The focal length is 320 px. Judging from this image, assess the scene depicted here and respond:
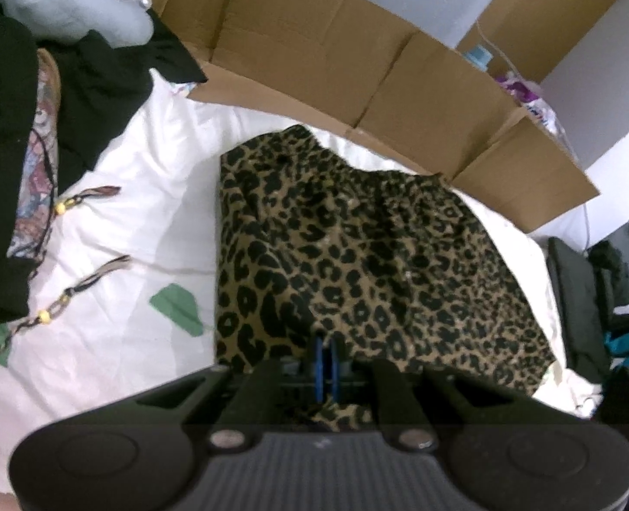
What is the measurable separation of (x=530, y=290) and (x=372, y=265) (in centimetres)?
32.7

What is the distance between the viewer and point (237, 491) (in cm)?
4.2

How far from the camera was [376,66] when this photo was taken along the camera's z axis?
0.487m

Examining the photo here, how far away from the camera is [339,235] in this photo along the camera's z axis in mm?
350

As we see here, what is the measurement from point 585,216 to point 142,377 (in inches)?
34.89

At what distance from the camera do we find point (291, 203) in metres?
0.365

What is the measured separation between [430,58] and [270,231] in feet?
1.300

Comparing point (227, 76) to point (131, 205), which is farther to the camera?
point (227, 76)

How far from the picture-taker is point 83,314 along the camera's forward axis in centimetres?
22.2

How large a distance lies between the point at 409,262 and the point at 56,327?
0.371 m

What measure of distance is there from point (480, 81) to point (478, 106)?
0.057 m

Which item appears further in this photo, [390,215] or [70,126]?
[390,215]

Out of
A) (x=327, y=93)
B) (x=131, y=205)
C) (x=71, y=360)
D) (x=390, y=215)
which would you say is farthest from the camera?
(x=327, y=93)

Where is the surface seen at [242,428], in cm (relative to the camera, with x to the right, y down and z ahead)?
(-1.6, 3.7, 6.1)

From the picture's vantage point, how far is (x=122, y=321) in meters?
0.241

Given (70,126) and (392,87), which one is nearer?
(70,126)

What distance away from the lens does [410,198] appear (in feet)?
1.411

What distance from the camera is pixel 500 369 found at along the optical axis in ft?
1.116

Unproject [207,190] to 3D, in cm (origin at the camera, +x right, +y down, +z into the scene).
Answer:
(-11.6, -7.0, 32.8)

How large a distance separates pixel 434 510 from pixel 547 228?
0.775m

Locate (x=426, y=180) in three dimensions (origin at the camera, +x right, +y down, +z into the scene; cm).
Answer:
(17.2, -11.6, 46.3)

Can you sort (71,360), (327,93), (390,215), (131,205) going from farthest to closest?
(327,93) > (390,215) > (131,205) > (71,360)

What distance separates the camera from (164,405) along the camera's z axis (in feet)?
0.231
